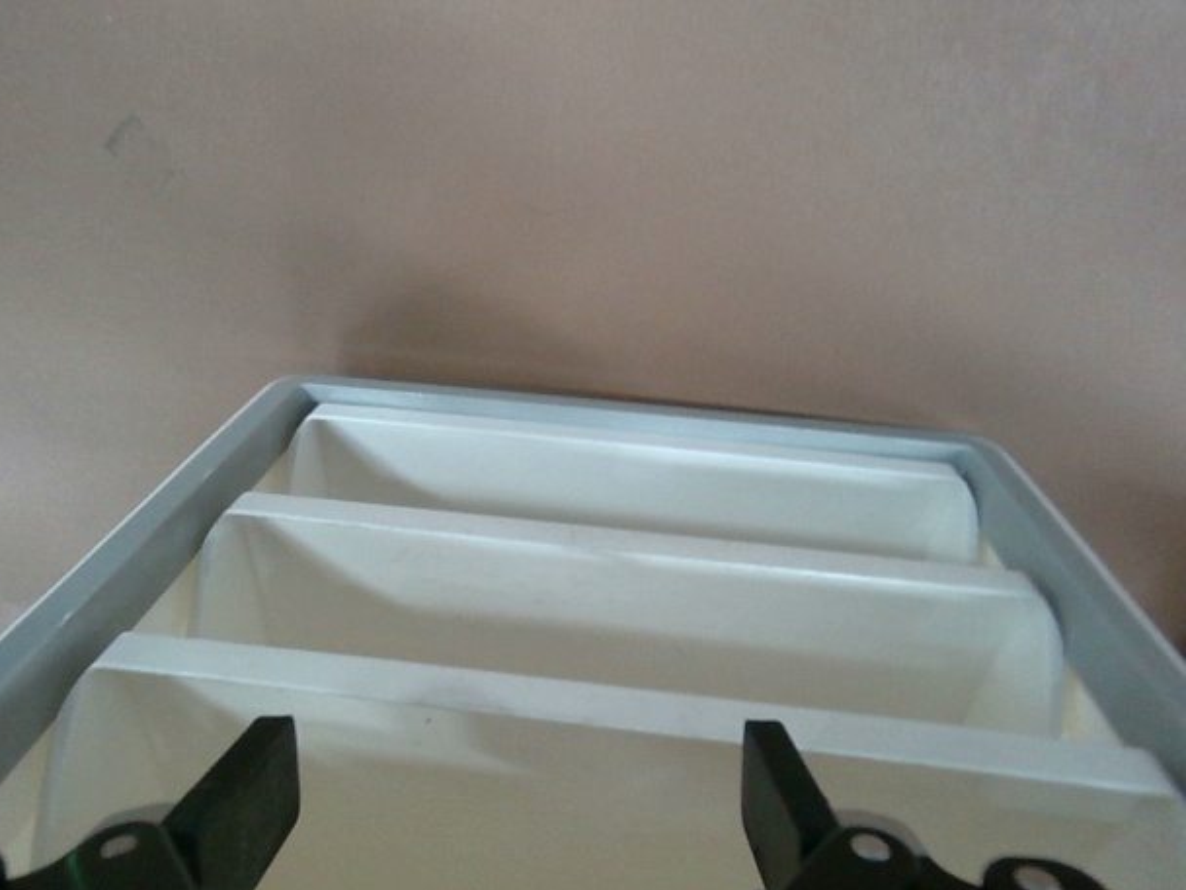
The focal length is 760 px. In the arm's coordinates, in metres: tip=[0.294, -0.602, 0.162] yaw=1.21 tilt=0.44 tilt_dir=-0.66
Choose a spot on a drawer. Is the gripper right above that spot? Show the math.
Drawer: at (525, 769)
Going straight down, the gripper lands at: (525, 739)
Gap right in the picture ≈ -0.001 m
Gap up in the picture ≈ -0.010 m
Picture right, in the arm's axes = (cos(yaw), sin(yaw)) = (cos(1.21), sin(1.21)) = (0.353, 0.936)
Picture up, in the arm's axes = (-sin(yaw), cos(yaw)) = (-0.936, 0.353)
Move = gap right × picture right + gap up × picture up = -0.001 × (0.353, 0.936) + (-0.010) × (-0.936, 0.353) = (0.009, -0.004) m
Goal = tip + move = (0.294, -0.602) + (0.009, -0.004) = (0.303, -0.606) m
Length of the move = √(0.009² + (-0.004)²) = 0.010 m
Lined up (within 0.02 m)? 0.010 < 0.02, so yes
